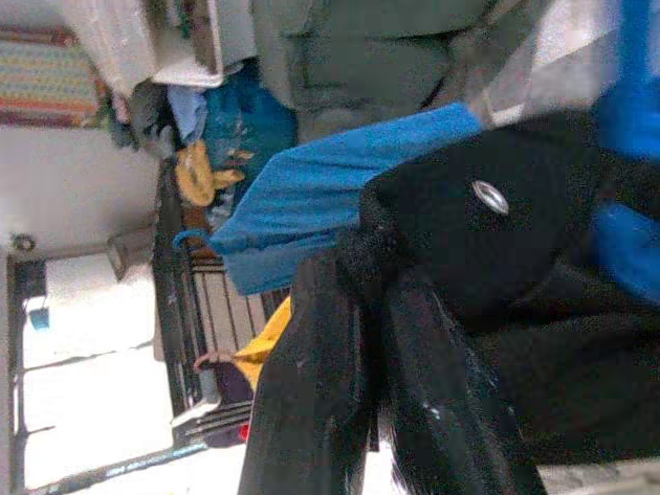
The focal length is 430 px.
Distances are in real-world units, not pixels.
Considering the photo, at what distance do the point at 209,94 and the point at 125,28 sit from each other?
227mm

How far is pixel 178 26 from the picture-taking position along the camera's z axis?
1123 millimetres

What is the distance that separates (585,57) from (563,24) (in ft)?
0.27

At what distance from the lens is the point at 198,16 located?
97.6 cm

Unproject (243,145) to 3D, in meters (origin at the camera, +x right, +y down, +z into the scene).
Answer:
(-0.227, -0.268, 1.123)

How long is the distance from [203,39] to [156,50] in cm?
15.4

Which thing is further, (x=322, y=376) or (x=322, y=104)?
(x=322, y=104)

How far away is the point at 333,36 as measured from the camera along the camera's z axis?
0.89 meters

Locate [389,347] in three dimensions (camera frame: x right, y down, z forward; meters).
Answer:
(0.009, 0.016, 0.066)

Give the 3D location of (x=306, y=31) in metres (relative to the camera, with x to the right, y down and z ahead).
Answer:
(-0.048, -0.436, 0.857)

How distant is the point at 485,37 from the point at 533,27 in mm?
125

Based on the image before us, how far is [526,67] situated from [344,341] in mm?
1021

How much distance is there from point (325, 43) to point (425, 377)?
37.68 inches

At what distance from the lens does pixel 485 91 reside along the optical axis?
1.00 metres

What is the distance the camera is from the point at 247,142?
1114 millimetres

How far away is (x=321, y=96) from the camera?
1007 mm

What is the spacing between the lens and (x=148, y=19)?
3.363ft

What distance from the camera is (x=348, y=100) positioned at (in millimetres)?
1040

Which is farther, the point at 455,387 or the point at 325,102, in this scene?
the point at 325,102

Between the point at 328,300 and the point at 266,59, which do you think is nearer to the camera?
the point at 328,300

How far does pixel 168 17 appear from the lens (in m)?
1.10
